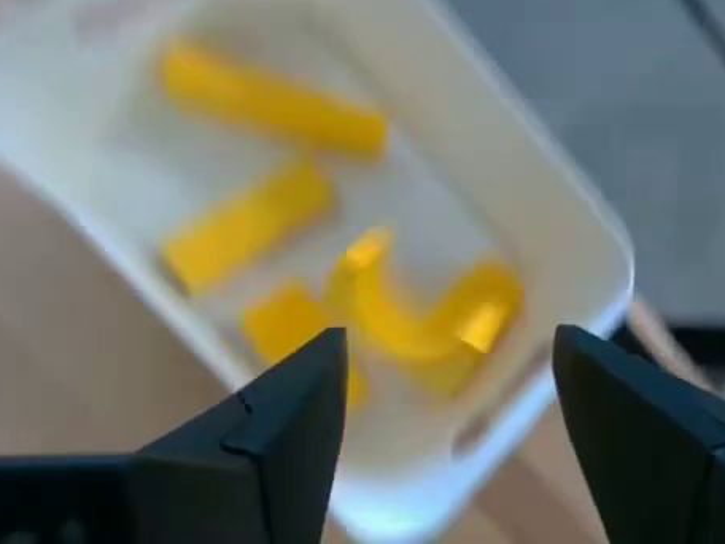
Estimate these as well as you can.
- side shift to align with the yellow block at pixel (218, 88) (cm; count right as positive): -8.8
- tool tip to the yellow bar at pixel (286, 320) (cm): 13.2
- the smooth white plastic bin at pixel (477, 188) distance along gripper axis (cm): 14.7
- the smooth white plastic bin at pixel (477, 188) lateral position vs fingertips (cm; count right as positive): 2.2
- the yellow block at pixel (218, 88) z distance from camera (cm): 21.1
